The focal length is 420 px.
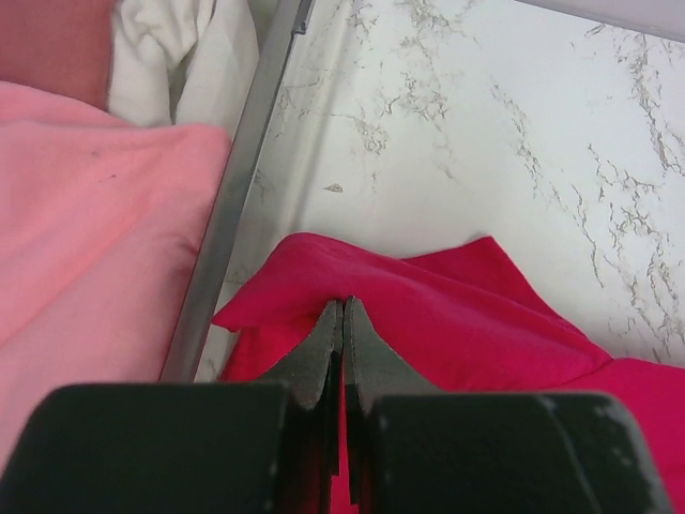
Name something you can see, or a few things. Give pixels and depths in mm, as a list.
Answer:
- crimson cloth (428, 311): 225 mm

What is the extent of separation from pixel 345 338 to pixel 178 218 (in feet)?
0.341

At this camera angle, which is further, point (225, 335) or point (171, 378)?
point (225, 335)

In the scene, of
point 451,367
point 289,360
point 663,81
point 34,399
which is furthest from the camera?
point 663,81

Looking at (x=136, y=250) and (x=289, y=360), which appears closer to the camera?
(x=289, y=360)

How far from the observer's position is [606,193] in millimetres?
281

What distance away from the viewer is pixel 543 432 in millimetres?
32

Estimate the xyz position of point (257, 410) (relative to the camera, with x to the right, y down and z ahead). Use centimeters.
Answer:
(-0.7, 1.2, 3.3)

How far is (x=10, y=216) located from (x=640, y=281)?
13.80 inches

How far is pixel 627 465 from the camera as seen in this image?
30mm

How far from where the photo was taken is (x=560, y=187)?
27.9 cm

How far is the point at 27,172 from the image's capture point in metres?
0.173

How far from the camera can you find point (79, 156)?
17.6 centimetres

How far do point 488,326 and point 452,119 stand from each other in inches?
5.56

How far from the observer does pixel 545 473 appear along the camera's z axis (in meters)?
0.030

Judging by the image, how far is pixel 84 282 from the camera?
166 mm

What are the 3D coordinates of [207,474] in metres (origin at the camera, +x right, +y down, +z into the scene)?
(-0.010, 0.016, 0.030)

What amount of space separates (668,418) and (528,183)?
0.162 m
